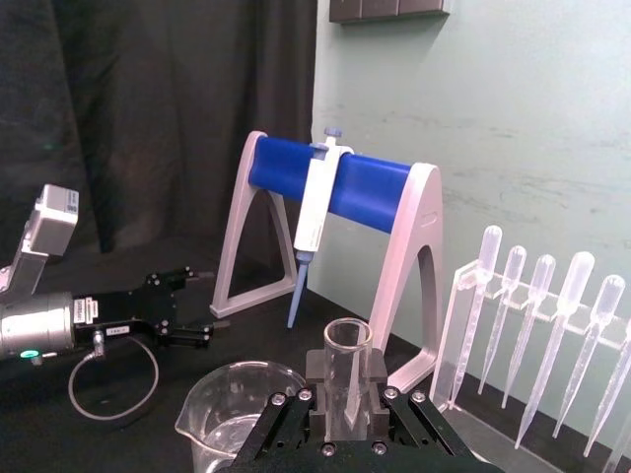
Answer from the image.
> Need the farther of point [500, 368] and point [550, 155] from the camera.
point [500, 368]
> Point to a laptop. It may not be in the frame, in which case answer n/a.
n/a
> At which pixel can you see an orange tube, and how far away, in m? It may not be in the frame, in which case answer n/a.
n/a
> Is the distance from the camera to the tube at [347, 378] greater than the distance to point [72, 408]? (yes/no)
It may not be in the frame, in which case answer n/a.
no
